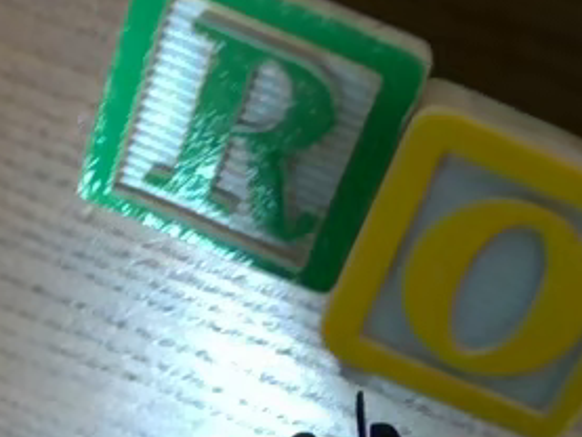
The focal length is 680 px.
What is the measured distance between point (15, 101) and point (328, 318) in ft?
0.210

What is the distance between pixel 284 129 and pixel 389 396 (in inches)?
2.26

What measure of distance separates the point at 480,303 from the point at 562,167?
1.6 cm

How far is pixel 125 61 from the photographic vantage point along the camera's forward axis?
0.071 metres

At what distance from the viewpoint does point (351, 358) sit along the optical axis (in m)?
0.074

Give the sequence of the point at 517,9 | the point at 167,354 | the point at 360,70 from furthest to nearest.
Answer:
the point at 167,354 → the point at 517,9 → the point at 360,70

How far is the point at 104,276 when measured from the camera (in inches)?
4.43

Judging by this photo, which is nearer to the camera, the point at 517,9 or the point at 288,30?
the point at 288,30

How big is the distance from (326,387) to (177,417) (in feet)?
0.089

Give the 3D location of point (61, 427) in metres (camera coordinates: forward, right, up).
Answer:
(0.123, -0.041, -0.038)

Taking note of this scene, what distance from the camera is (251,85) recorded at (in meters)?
0.069

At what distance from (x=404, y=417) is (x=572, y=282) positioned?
0.051 meters

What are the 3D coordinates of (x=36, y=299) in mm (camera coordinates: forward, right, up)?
(116, -43, -14)

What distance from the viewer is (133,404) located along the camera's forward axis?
119 millimetres

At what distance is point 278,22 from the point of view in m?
0.067

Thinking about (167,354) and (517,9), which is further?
(167,354)

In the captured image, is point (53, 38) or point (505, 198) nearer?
point (505, 198)

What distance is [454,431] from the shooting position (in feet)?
0.356

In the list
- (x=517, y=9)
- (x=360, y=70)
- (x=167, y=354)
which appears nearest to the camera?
(x=360, y=70)

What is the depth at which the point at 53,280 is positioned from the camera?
11.5cm

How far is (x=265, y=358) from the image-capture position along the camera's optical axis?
0.111 metres

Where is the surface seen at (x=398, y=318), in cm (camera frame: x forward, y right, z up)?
(7.2, 1.1, -1.1)
